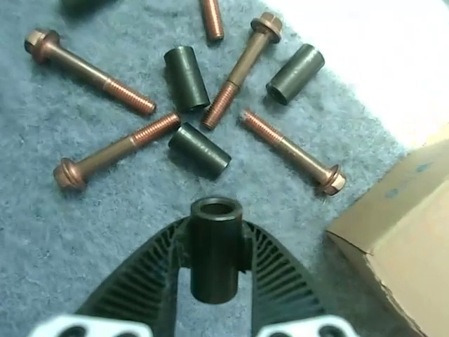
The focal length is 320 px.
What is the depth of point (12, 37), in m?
0.181
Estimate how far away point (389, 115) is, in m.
0.203
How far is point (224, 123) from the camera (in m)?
0.193
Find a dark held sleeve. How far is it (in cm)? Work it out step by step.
Pixel: (216, 256)
Opposite edges: (217, 196), (221, 303)
Apparent span = √((221 - 217)² + (303 - 196)²) = 107 px
True span ≈ 3.9 cm
Distance = focal length · true span / apparent span = 320 · 3.9 / 107 = 11.7 cm
